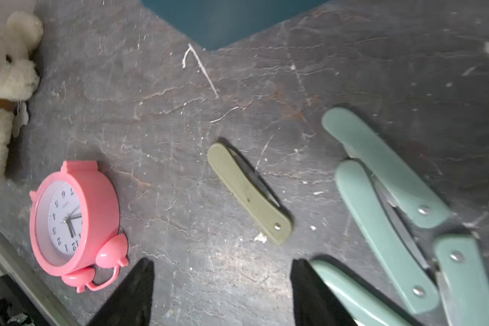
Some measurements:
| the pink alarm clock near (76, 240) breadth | 4.2 in |
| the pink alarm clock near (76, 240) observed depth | 10.9 in |
